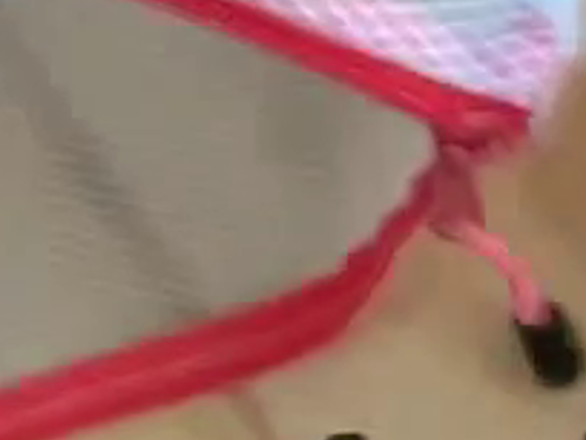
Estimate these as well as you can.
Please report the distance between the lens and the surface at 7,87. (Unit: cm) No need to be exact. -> About 26 centimeters.
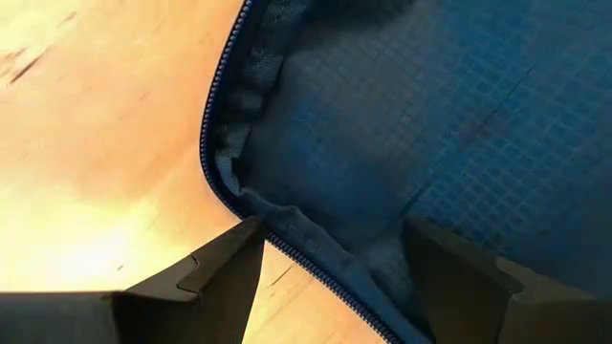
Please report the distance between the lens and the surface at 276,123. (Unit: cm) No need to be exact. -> About 11 centimeters.
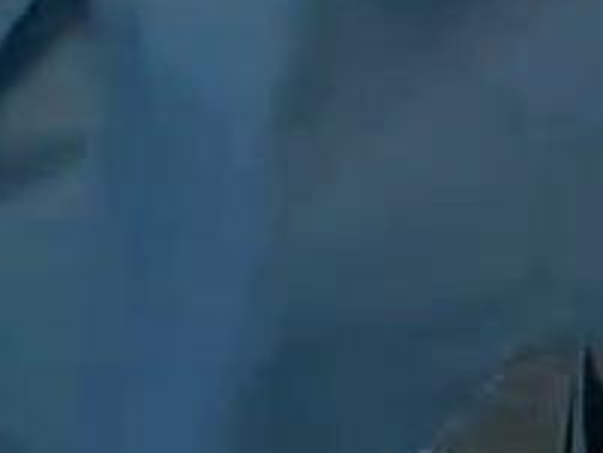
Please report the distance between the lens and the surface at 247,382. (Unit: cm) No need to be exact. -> About 24 centimeters.
